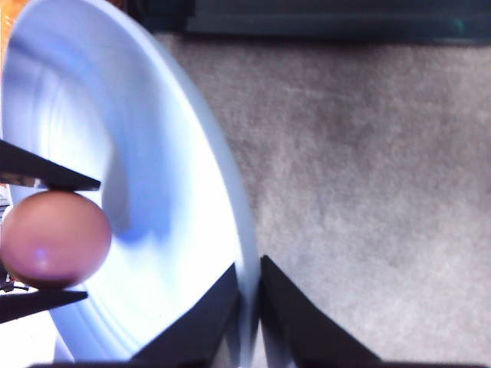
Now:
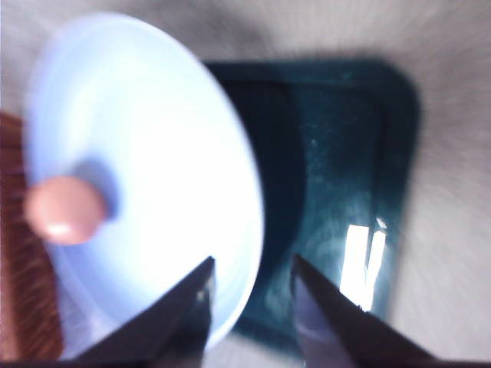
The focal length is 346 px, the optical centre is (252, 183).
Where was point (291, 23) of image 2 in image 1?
out of view
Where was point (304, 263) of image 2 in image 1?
on the gripper
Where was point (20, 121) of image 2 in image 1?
out of view
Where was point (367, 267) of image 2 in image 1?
out of view
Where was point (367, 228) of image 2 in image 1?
out of view
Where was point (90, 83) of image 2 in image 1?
out of view
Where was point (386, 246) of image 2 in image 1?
out of view
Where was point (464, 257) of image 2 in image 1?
out of view
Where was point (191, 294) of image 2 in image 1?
on the gripper
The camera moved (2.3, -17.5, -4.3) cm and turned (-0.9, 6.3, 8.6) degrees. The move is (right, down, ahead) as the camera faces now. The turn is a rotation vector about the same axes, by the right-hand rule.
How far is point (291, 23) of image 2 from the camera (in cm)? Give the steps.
Same point in image 1: out of view, so can't triangulate
Depth by eye ≈ 16.8 cm
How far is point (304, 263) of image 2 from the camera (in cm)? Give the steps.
Same point in image 1: it moves with the camera, so can't triangulate
Depth by eye ≈ 11.7 cm
